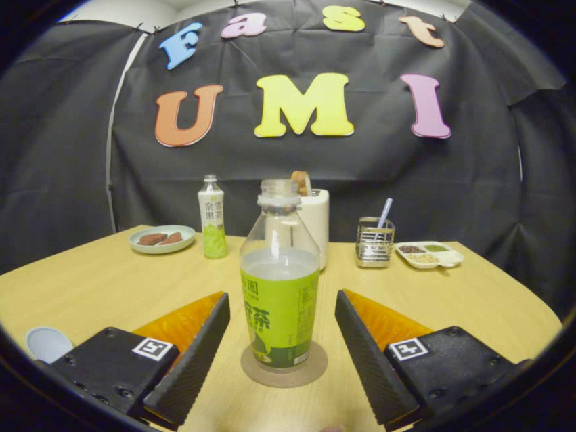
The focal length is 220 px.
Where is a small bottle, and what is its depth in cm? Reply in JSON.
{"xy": [277, 249], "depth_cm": 15.6}
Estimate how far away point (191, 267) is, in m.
0.451
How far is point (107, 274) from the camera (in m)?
0.347
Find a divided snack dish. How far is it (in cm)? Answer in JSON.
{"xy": [437, 254], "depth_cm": 43.6}
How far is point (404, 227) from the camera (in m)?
0.641
